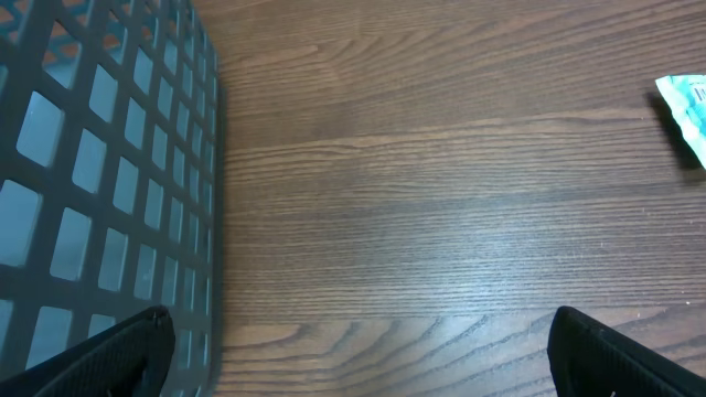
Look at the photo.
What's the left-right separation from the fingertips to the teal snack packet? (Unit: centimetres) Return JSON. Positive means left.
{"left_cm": -25.3}
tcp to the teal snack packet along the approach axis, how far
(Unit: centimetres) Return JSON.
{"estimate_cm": 21.3}
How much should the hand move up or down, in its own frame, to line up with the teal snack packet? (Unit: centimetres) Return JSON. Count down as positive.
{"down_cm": -2.9}
